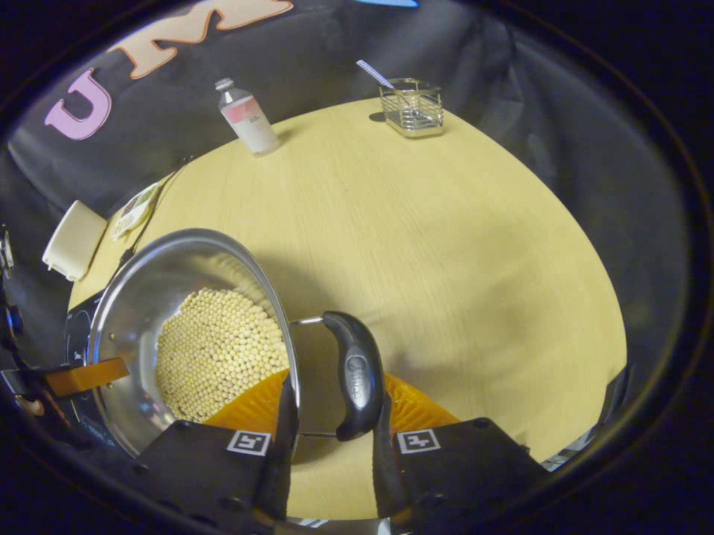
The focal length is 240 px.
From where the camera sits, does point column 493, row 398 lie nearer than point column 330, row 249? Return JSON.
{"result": true}
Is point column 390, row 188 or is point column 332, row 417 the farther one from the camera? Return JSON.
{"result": "point column 390, row 188"}
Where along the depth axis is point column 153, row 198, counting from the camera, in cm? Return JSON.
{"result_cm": 41.7}
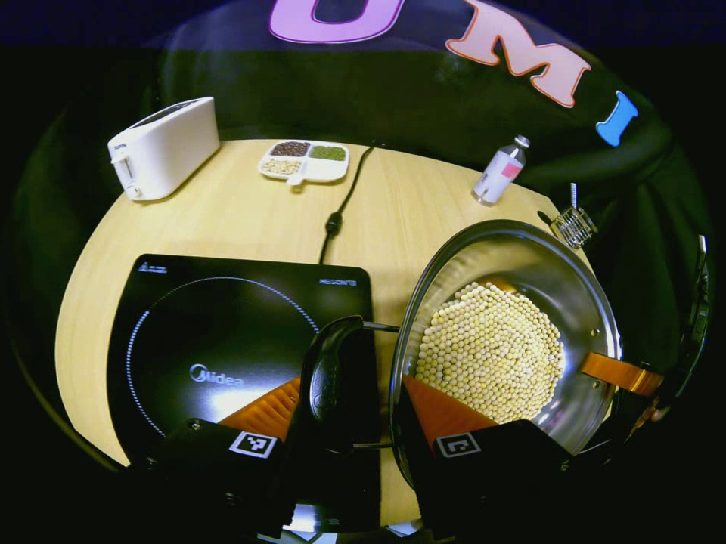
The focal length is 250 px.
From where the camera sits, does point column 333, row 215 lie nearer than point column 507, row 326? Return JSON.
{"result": false}
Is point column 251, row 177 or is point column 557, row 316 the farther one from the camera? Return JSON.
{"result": "point column 251, row 177"}
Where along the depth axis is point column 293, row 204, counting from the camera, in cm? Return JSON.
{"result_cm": 33.5}
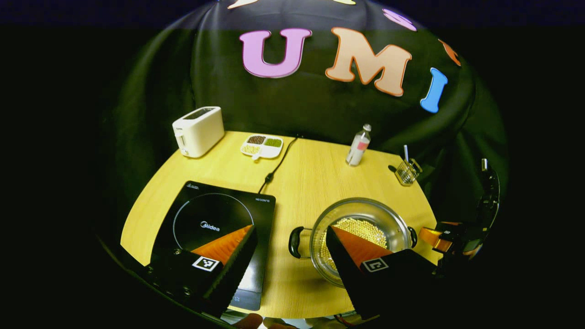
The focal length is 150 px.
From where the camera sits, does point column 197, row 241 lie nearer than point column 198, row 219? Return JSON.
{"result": true}
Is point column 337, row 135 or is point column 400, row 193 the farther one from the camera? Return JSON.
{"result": "point column 337, row 135"}
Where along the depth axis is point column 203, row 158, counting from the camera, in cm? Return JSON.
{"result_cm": 48.8}
